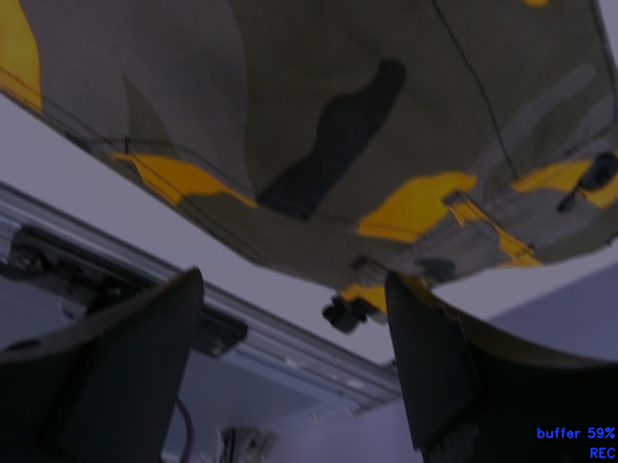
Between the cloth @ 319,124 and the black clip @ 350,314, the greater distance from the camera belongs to the black clip.
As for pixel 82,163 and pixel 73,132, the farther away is pixel 82,163.
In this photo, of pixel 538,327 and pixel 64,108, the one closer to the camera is pixel 64,108.
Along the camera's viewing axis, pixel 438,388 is 9.1 cm out.
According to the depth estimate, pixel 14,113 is 20.8 cm from the camera.
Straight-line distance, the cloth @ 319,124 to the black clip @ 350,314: 13.7 cm.
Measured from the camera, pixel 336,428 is 48.2 cm away.
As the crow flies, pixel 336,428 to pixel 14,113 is 46.3 cm.
